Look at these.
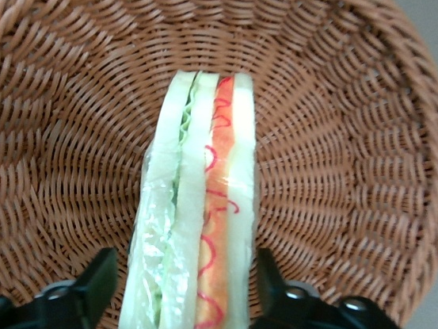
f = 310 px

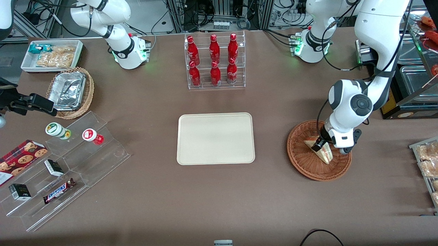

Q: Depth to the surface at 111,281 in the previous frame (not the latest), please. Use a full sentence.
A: In camera coordinates, the surface at 111,281 in the previous frame (not the latest) has a depth of 14.8 cm.
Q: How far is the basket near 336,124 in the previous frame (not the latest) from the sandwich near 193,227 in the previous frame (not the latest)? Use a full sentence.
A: The direct distance between the basket near 336,124 in the previous frame (not the latest) and the sandwich near 193,227 in the previous frame (not the latest) works out to 13.8 cm.
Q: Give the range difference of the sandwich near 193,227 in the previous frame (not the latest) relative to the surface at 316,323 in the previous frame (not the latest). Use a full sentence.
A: The distance from the camera to the sandwich near 193,227 in the previous frame (not the latest) minus the distance to the surface at 316,323 in the previous frame (not the latest) comes out to 2.6 cm.
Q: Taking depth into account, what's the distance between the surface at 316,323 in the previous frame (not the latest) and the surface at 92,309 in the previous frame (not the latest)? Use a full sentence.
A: Measured point to point, the surface at 316,323 in the previous frame (not the latest) and the surface at 92,309 in the previous frame (not the latest) are 8.6 cm apart.
